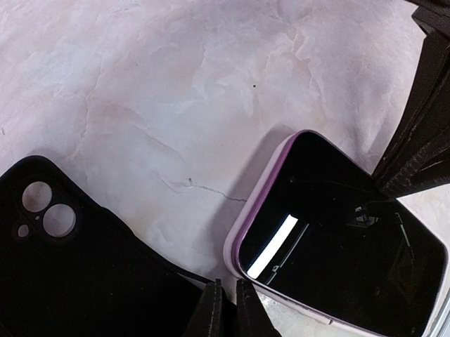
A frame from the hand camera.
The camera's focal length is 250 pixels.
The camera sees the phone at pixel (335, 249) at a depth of 9.7 centimetres.
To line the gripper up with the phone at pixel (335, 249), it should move 4.6 centimetres to the right and 1.3 centimetres up.
